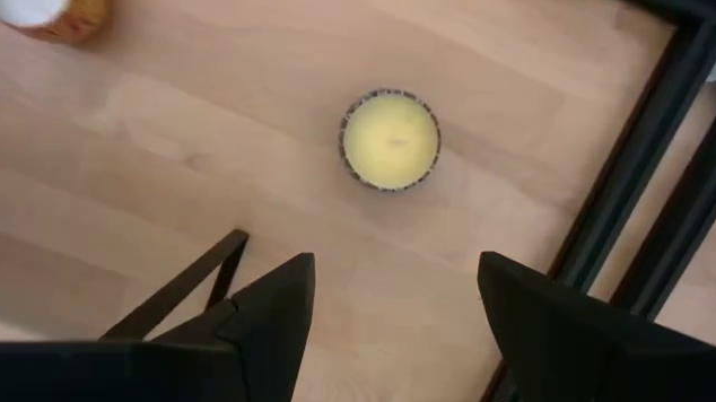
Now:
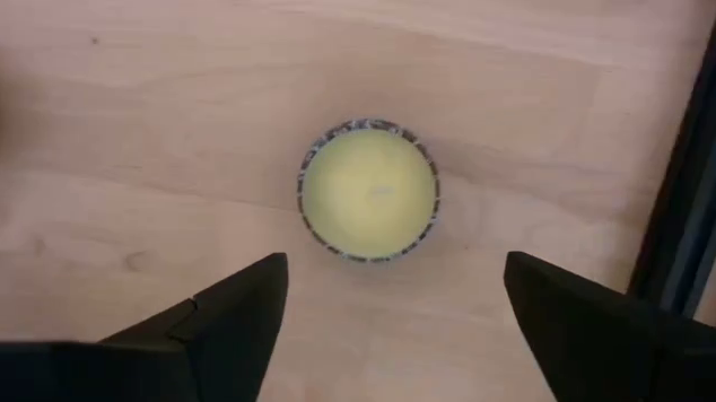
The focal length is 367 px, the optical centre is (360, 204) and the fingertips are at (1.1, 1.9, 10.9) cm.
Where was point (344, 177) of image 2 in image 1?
[376, 124]
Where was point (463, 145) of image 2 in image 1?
[461, 127]
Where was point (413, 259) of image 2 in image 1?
[406, 203]
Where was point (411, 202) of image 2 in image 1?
[418, 153]
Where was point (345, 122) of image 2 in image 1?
[385, 88]
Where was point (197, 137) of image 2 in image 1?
[264, 76]
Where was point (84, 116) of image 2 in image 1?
[184, 42]
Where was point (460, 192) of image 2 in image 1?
[451, 161]
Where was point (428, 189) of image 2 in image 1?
[432, 146]
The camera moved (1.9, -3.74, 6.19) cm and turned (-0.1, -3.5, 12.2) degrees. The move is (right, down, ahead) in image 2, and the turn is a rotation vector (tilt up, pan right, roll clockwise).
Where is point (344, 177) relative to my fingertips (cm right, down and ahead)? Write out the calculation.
In image 1: (376, 124)
Lens distortion: small
With the camera's turn undone = (376, 124) rotated by (0.1, 3.5, -12.2) degrees = (381, 119)
Parallax in y = 119 − 177 = -58 px
Pixels from centre = 119 − 204 = -85 px
Depth = (focal length × move down − pixels from centre × move ahead) ÷ parallax = (367 × (-3.74) − (-85) × 6.19) ÷ (-58) = (-1372.58 − (-526.15)) ÷ (-58) = -846.43 ÷ (-58) = 14.6 cm
Right of the camera = (x − centre x) × depth ÷ focal length = (344 − 360) × 14.6 ÷ 367 = -0.6 cm
Down from the camera = (y − centre y) × depth ÷ focal length = (177 − 204) × 14.6 ÷ 367 = -1.1 cm
From the fingertips = (right, down, depth) − fingertips = (-0.6, -1.1, 14.6) − (1.1, 1.9, 10.9) = (-1.7, -3.0, 3.7) cm
Between the fingers? no
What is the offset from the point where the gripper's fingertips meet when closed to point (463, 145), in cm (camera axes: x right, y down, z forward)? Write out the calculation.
In image 1: (461, 127)
Lens distortion: small
With the camera's turn undone = (461, 127) rotated by (0.1, 3.5, -12.2) degrees = (466, 103)
Parallax in y = 103 − 145 = -42 px
Pixels from centre = 103 − 204 = -101 px
Depth = (focal length × move down − pixels from centre × move ahead) ÷ parallax = (367 × (-3.74) − (-101) × 6.19) ÷ (-42) = (-1372.58 − (-625.19)) ÷ (-42) = -747.39 ÷ (-42) = 17.8 cm
Right of the camera = (x − centre x) × depth ÷ focal length = (463 − 360) × 17.8 ÷ 367 = 5.0 cm
Down from the camera = (y − centre y) × depth ÷ focal length = (145 − 204) × 17.8 ÷ 367 = -2.9 cm
From the fingertips = (right, down, depth) − fingertips = (5.0, -2.9, 17.8) − (1.1, 1.9, 10.9) = (3.9, -4.8, 6.9) cm
Between the fingers? no
